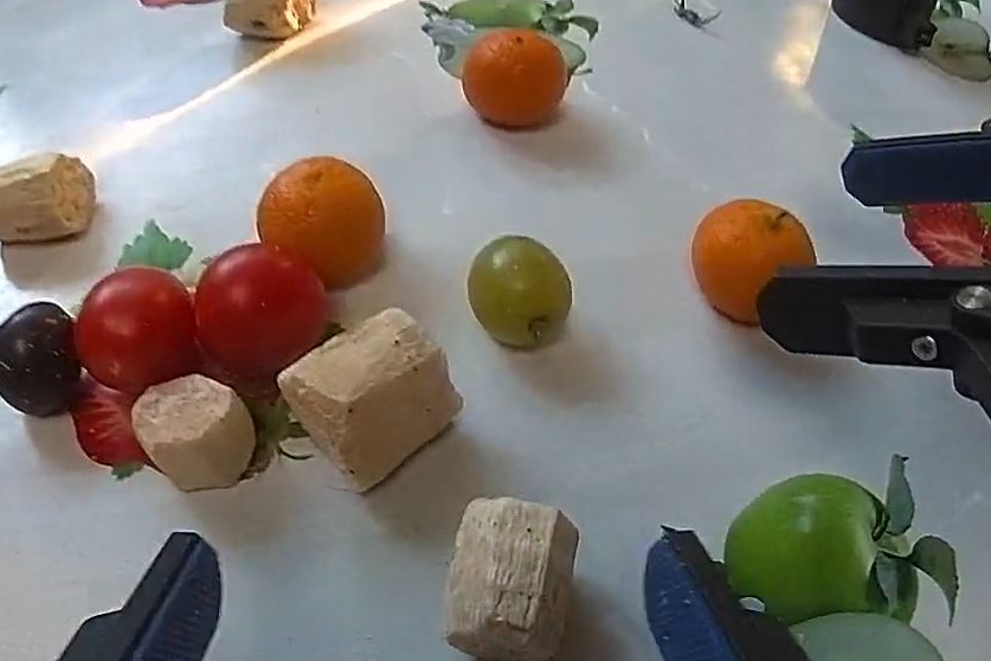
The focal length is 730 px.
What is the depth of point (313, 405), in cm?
15.0
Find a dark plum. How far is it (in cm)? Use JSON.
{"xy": [33, 358], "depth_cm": 16.2}
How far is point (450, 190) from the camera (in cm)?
22.6
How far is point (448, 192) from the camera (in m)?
0.225
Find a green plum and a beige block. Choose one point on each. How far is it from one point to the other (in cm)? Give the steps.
Green plum: pixel (519, 290), depth ≈ 17.4 cm
Beige block: pixel (513, 579), depth ≈ 12.5 cm
Gap across the image ≈ 5.6 cm
Depth gap = 17.4 - 12.5 = 4.9 cm
Total distance = sqrt(gap across the image^2 + depth gap^2) = sqrt(5.6^2 + 4.9^2) = 7.4 cm
